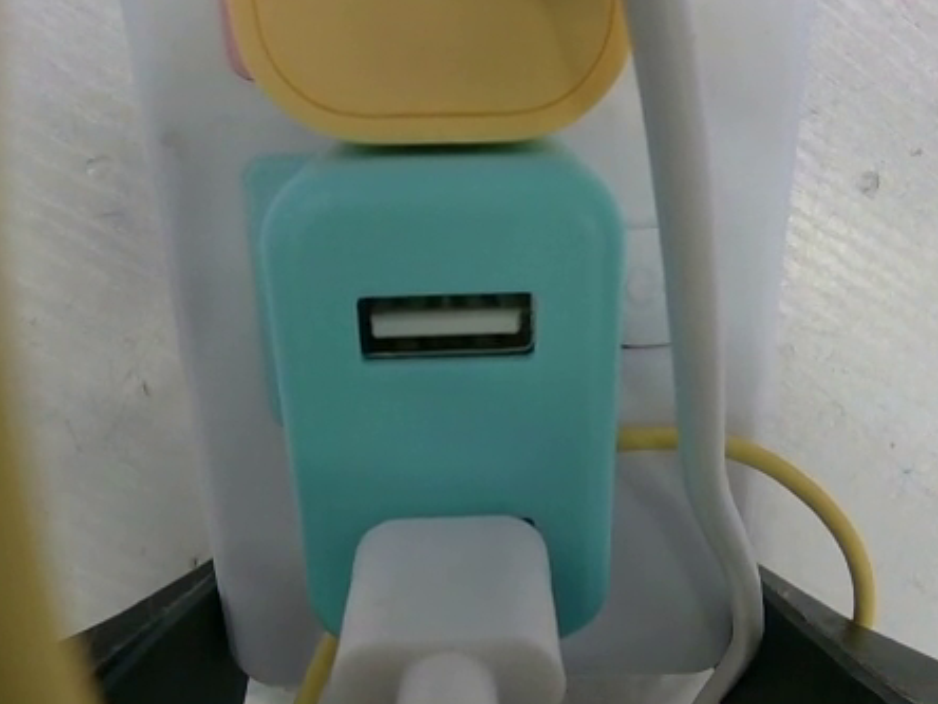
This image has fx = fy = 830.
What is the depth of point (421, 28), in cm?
7.9
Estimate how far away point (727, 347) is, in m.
0.112
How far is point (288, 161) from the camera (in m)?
0.096
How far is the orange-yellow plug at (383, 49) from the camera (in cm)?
8.2
